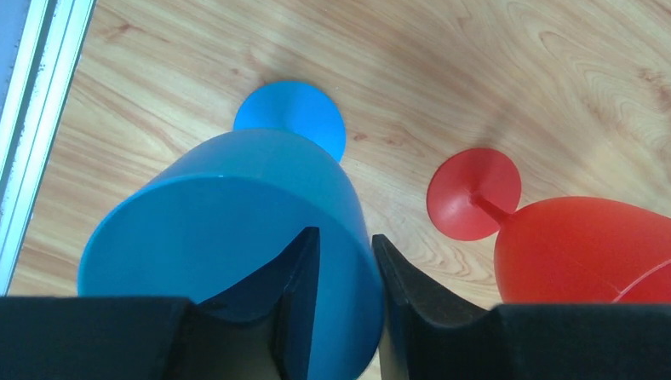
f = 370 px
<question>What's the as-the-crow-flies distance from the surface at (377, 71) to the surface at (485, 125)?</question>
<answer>8.7 cm</answer>
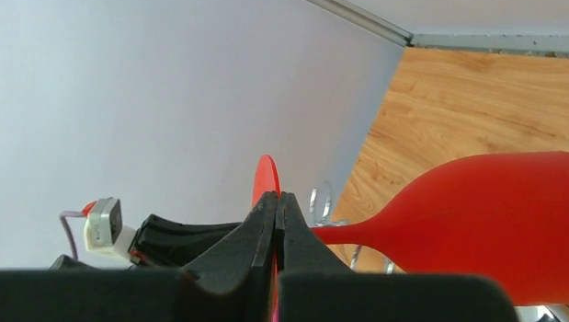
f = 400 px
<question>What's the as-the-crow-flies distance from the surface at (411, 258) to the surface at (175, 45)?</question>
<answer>77.6 cm</answer>
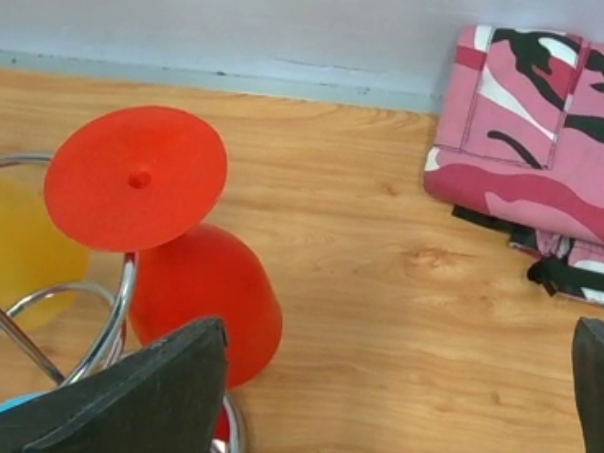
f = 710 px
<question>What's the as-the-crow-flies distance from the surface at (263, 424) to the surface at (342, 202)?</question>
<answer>19.1 cm</answer>
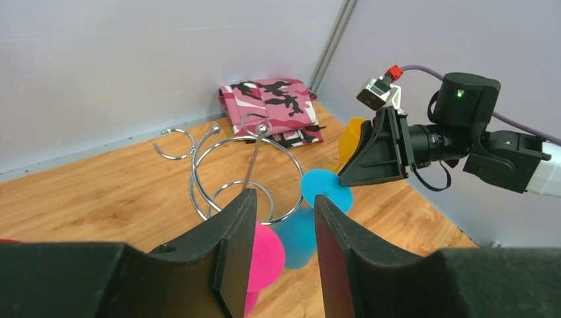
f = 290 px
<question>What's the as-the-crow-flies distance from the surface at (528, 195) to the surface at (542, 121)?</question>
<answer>18.5 cm</answer>
